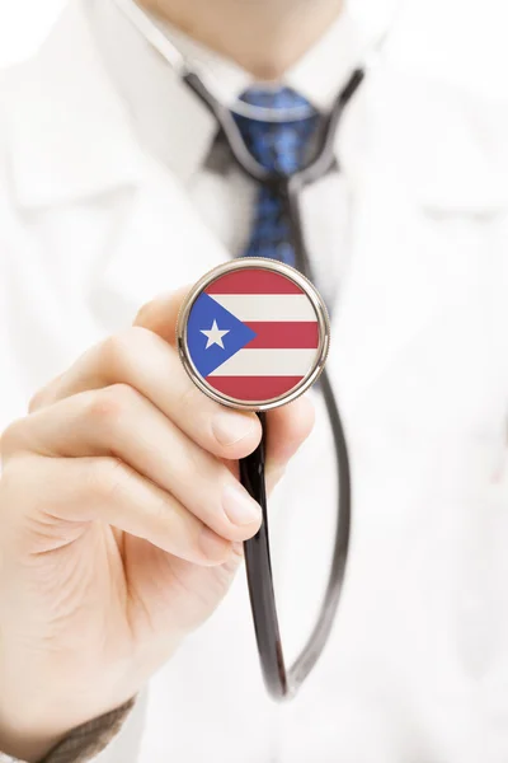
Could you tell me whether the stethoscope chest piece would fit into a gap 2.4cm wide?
no

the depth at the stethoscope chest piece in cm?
roughly 38.2cm

